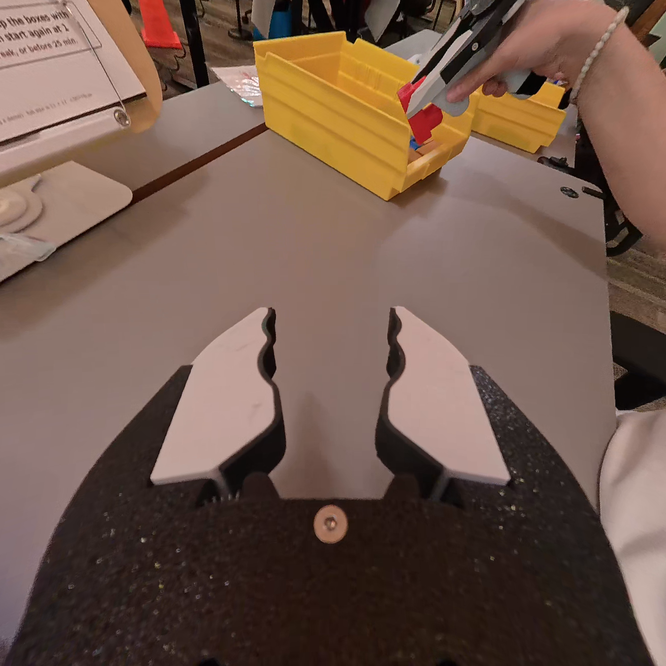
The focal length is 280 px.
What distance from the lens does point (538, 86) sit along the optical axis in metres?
0.34

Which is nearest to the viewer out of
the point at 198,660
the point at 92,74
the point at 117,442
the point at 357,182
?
the point at 198,660

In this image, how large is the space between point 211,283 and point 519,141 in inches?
36.27

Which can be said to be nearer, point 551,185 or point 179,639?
point 179,639

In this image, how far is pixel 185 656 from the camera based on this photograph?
36 mm

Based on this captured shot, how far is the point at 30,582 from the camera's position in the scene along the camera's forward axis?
16.3 cm

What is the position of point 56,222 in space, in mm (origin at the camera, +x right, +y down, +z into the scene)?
(-298, -119, 301)

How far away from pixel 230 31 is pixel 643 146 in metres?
4.02

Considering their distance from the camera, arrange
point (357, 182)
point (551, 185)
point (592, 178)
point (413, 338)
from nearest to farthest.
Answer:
point (413, 338)
point (357, 182)
point (551, 185)
point (592, 178)

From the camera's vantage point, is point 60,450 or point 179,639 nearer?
point 179,639

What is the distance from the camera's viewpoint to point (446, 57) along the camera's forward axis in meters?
0.31

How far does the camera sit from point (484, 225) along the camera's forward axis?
42.7 cm

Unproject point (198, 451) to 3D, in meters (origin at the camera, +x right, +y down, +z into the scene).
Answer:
(-0.031, 0.027, 0.065)

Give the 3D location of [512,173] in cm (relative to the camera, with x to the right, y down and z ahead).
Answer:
(34.1, -30.4, 53.3)

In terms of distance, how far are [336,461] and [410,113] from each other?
411mm

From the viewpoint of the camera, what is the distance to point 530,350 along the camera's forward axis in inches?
12.24

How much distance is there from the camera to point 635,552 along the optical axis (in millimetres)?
203

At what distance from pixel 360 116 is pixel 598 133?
266 mm

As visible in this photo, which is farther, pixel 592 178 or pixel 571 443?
pixel 592 178

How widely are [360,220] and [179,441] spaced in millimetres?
378

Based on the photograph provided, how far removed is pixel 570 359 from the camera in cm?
31.3

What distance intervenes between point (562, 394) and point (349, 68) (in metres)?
0.63

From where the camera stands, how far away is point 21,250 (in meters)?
0.27
